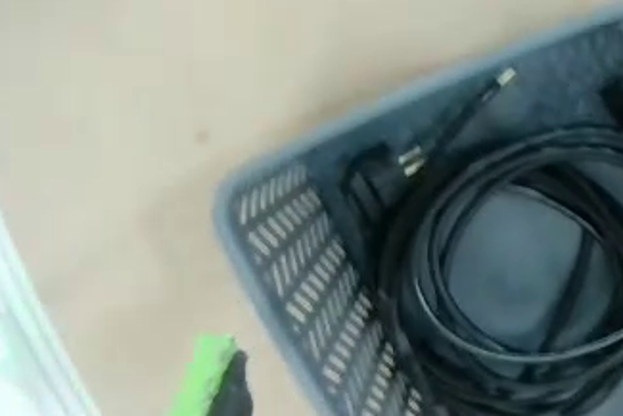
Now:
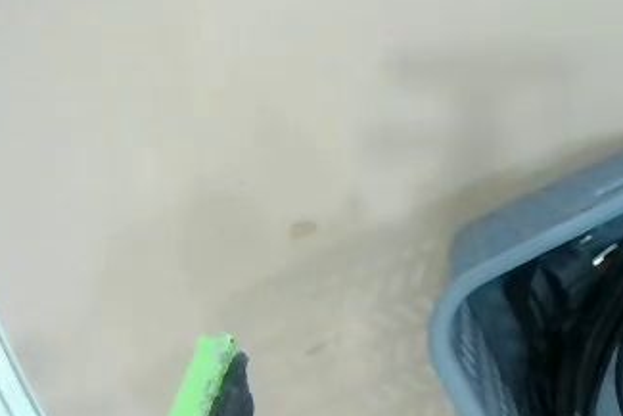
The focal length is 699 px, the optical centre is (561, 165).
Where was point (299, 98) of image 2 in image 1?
[199, 37]
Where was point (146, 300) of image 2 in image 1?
[96, 192]
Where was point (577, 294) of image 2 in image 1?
[390, 194]
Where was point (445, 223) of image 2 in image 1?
[306, 134]
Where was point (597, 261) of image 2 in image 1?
[408, 168]
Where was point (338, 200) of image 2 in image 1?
[227, 115]
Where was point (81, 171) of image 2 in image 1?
[51, 96]
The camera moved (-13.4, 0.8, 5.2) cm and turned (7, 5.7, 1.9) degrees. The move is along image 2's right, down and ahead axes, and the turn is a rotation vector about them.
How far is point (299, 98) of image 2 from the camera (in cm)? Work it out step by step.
Match in image 1: (199, 37)
Lens distortion: too large to triangulate
Depth by eye ≈ 30.5 cm
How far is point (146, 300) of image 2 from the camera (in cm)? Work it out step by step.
Match in image 1: (96, 192)
Lens distortion: too large to triangulate
Depth by eye ≈ 29.5 cm
